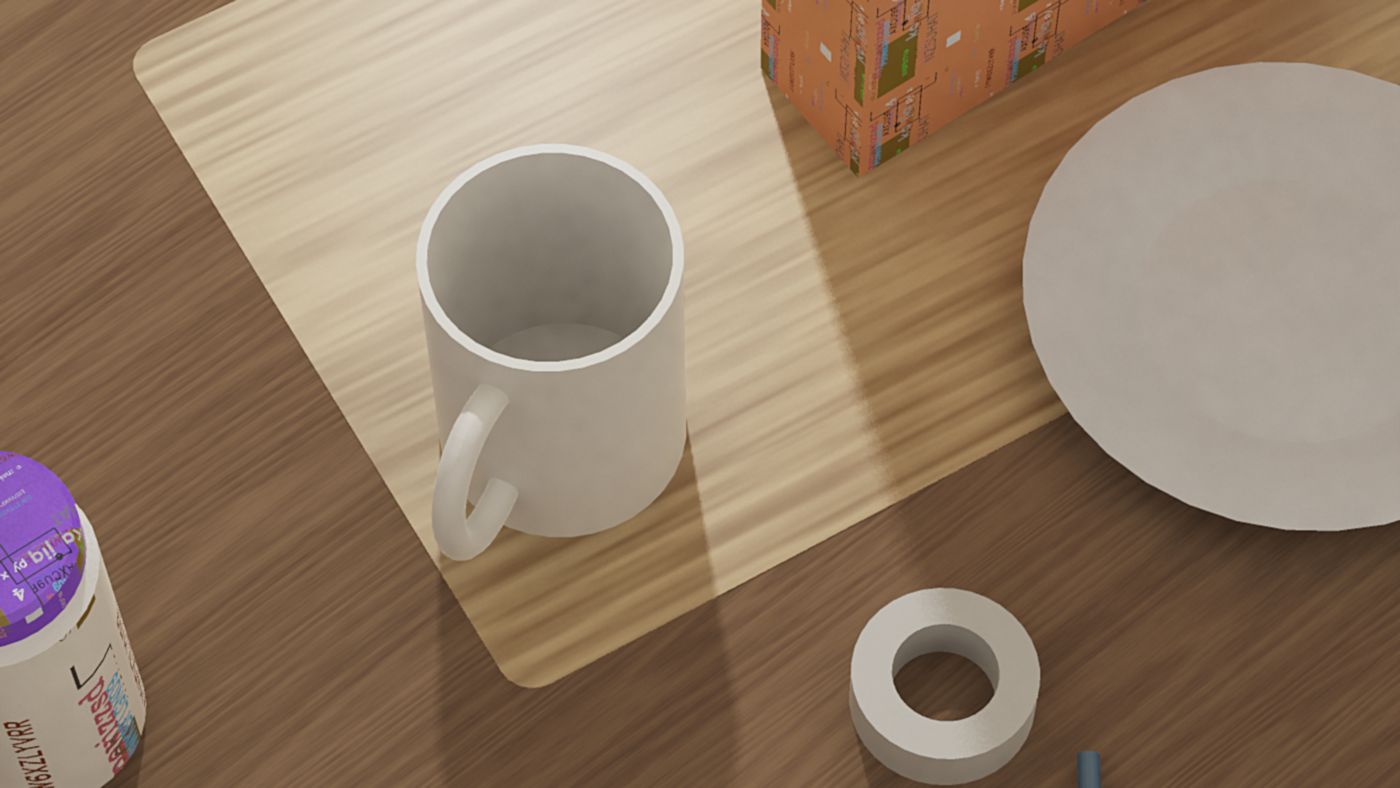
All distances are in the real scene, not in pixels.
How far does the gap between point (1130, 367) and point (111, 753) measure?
33.6 cm

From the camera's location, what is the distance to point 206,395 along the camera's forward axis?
1158 mm

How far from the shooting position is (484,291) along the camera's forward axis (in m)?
1.13

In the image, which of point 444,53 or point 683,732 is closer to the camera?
point 683,732

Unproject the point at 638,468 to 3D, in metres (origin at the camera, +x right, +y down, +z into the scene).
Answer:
(-0.019, 0.023, 1.112)

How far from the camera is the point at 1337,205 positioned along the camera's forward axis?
1186mm

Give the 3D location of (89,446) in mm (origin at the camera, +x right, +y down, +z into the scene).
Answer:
(-191, 16, 1149)

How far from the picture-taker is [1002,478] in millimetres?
1142

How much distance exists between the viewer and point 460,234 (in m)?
1.09

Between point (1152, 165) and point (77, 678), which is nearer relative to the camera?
point (77, 678)

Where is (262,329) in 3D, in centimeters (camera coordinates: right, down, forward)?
(-13.9, -2.1, 117.0)

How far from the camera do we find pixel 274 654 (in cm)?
111.3

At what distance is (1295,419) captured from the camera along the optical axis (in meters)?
1.15

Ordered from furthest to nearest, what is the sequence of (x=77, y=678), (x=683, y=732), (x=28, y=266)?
1. (x=28, y=266)
2. (x=683, y=732)
3. (x=77, y=678)

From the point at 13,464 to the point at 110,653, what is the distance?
6.7 cm

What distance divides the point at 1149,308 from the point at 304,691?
0.961 ft

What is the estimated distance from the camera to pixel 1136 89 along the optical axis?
1.21 m

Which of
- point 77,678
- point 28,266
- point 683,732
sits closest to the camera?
point 77,678

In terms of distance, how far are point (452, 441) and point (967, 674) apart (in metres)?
0.18

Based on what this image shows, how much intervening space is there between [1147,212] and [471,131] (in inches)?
8.74

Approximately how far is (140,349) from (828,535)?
227 mm

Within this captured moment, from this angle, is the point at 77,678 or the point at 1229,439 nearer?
the point at 77,678

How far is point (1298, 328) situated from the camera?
1.16 meters
